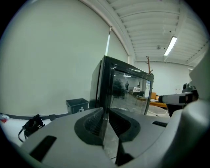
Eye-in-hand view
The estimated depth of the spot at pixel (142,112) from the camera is 26.7 centimeters.
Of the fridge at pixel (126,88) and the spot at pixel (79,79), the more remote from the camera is the spot at pixel (79,79).
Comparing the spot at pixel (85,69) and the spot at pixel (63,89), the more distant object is the spot at pixel (85,69).
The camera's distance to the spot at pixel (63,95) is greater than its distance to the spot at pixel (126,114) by 44.5 centimeters.
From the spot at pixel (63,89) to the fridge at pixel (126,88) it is 67.9 centimeters.
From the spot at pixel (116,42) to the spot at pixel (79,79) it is 154.6 centimeters.
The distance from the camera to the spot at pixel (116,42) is 125.5 centimeters.
